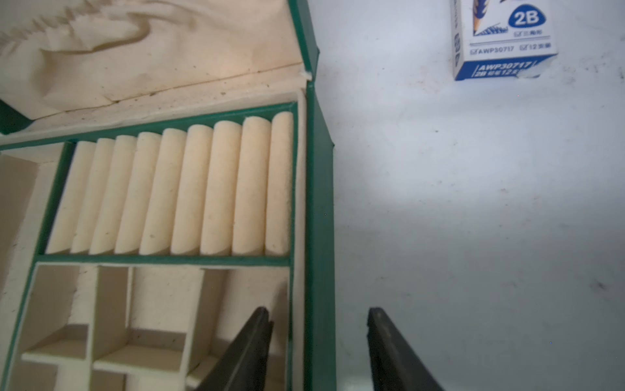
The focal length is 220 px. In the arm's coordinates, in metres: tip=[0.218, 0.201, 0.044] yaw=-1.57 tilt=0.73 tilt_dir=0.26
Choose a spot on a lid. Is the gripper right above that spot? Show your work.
Lid: at (88, 53)
Going straight down, the gripper lands at: (315, 319)
Gap right in the image ≈ -0.103 m
Gap up in the image ≈ 0.112 m
Image right, in the arm's axes = (cos(yaw), sin(yaw)) = (cos(-1.57), sin(-1.57)) = (0.001, -1.000)
Image up, in the arm's axes = (-sin(yaw), cos(yaw)) = (1.000, 0.001)
Move = gap right * image right + gap up * image up = -0.103 * (0.001, -1.000) + 0.112 * (1.000, 0.001) = (0.112, 0.103) m
Target = tip + move = (0.218, 0.201) + (0.112, 0.103) = (0.330, 0.304) m
Length of the move = sqrt(0.112^2 + 0.103^2) = 0.152 m
Lined up (within 0.02 m)? 0.152 >= 0.02, so no
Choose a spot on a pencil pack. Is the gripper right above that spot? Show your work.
Pencil pack: at (502, 31)
Going straight down, the gripper lands at: (315, 319)
Gap right in the image ≈ 0.110 m
Gap up in the image ≈ 0.150 m
Image right, in the arm's axes = (cos(yaw), sin(yaw)) = (cos(-1.57), sin(-1.57)) = (0.001, -1.000)
Image up, in the arm's axes = (-sin(yaw), cos(yaw)) = (1.000, 0.001)
Move = gap right * image right + gap up * image up = 0.110 * (0.001, -1.000) + 0.150 * (1.000, 0.001) = (0.150, -0.110) m
Target = tip + move = (0.218, 0.201) + (0.150, -0.110) = (0.368, 0.091) m
Length of the move = sqrt(0.150^2 + (-0.110)^2) = 0.186 m
Lined up (within 0.02 m)? 0.186 >= 0.02, so no
